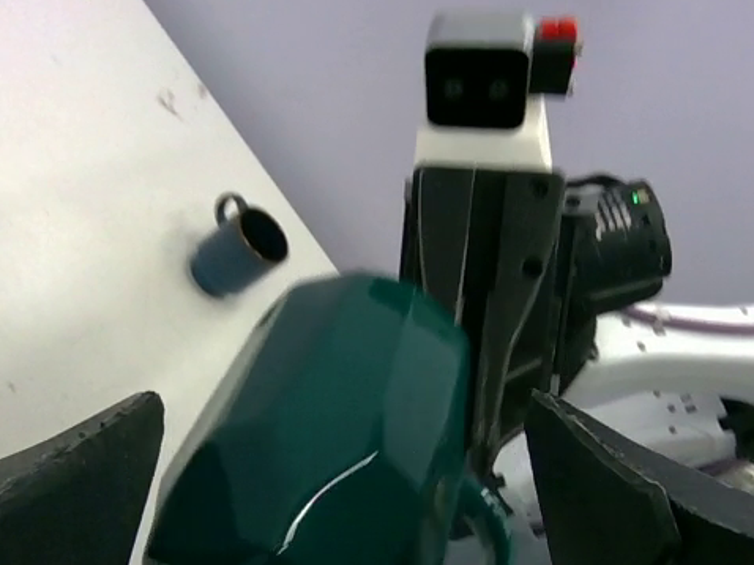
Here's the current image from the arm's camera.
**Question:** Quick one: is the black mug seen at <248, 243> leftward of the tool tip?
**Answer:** Yes

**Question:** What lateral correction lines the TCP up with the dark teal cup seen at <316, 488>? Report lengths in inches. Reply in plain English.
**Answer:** Just about 0.1 inches left.

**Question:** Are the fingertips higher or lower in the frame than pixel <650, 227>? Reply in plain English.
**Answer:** The fingertips are lower in the frame.

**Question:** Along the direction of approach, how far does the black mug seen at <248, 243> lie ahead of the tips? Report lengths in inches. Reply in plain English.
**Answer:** 13.3 inches ahead.

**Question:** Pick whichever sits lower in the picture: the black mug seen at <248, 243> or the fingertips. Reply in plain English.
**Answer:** In the picture, the fingertips appear lower than the black mug seen at <248, 243>.

